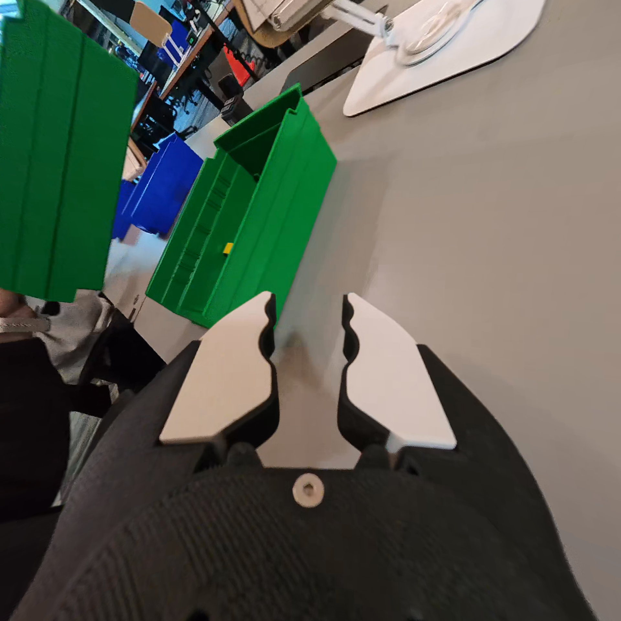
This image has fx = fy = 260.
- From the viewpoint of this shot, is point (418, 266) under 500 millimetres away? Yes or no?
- yes
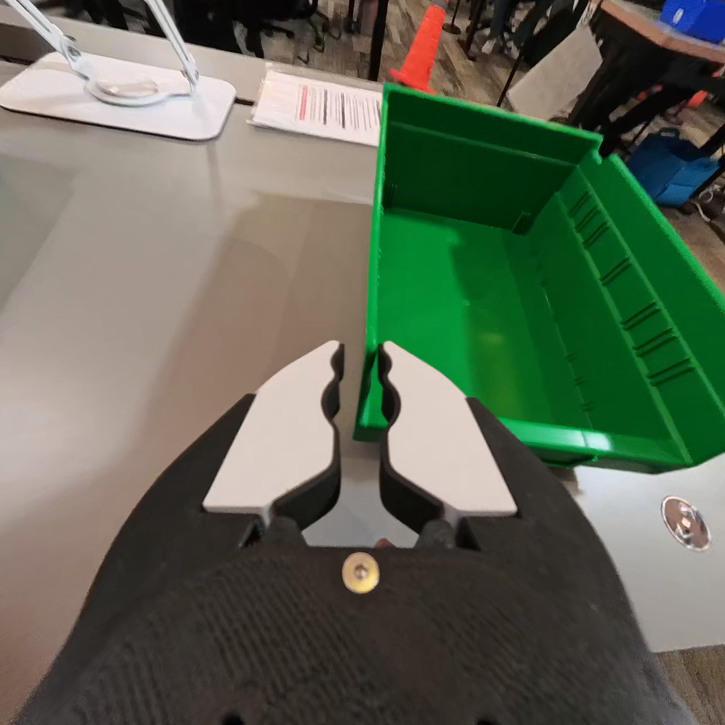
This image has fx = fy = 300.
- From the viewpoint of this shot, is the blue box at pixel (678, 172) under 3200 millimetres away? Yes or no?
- yes
